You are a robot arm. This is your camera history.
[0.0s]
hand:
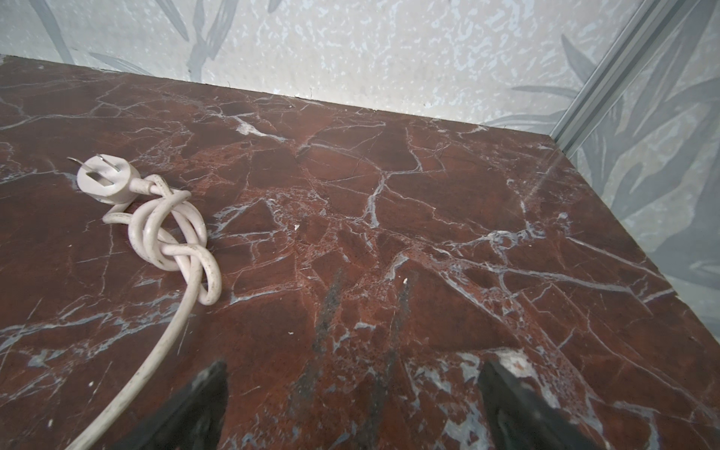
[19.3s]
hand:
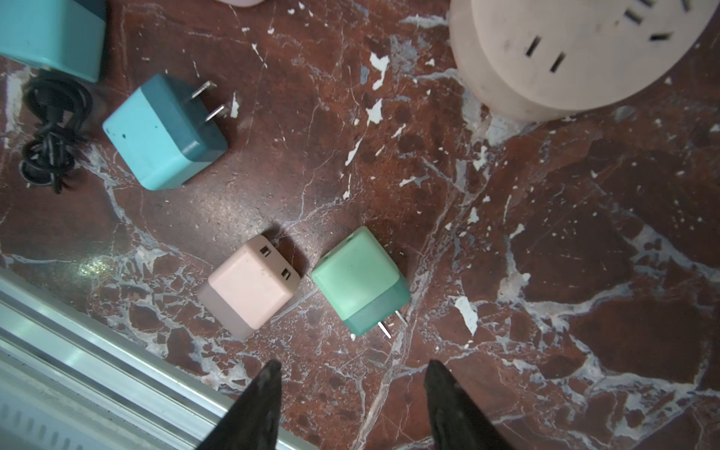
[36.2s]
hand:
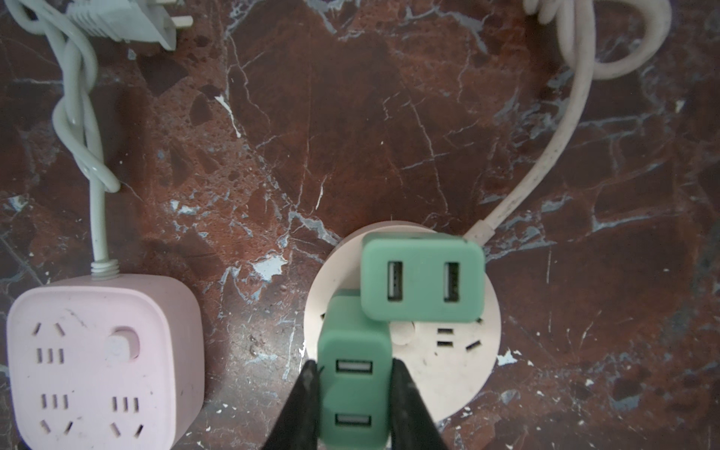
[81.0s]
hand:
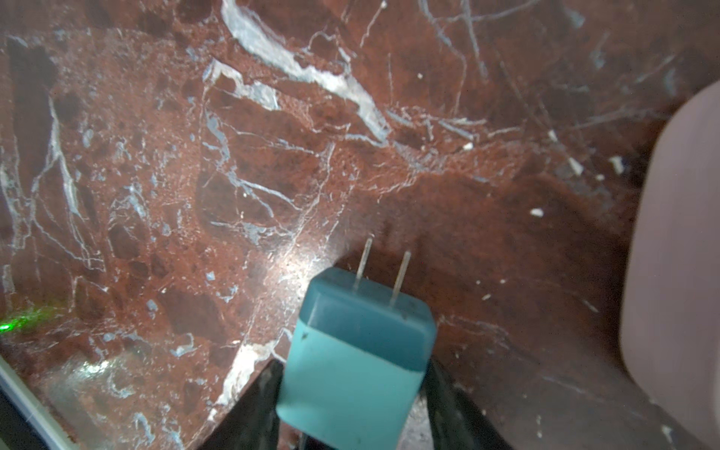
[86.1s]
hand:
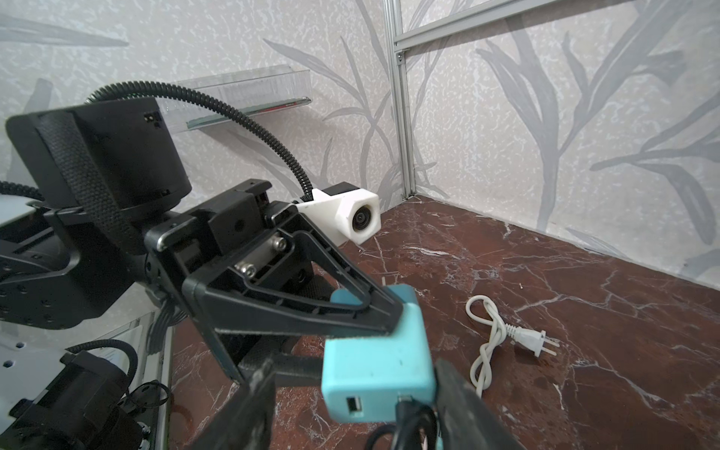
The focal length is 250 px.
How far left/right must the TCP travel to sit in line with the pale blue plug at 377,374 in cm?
right 1.0 centimetres
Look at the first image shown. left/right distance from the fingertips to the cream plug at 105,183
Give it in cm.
left 19.1 centimetres
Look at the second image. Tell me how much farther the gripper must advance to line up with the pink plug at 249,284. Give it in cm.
5.5 centimetres
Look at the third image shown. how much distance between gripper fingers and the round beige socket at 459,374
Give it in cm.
6.7 centimetres
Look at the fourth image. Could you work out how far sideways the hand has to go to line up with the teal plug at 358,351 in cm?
right 0.3 centimetres
